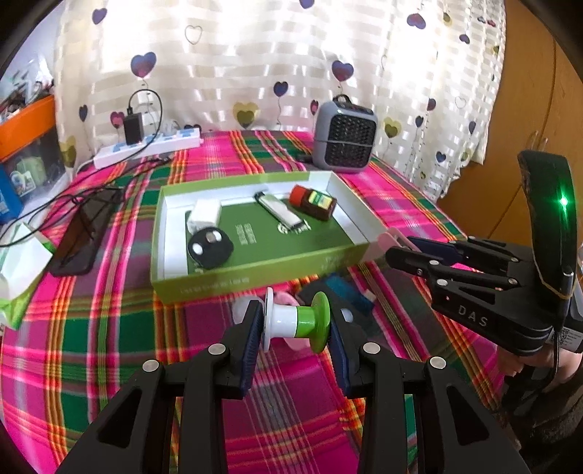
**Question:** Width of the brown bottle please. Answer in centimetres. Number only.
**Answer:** 3.1

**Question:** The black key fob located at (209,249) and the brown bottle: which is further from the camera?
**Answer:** brown bottle

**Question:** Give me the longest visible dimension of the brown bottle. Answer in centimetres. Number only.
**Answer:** 5.8

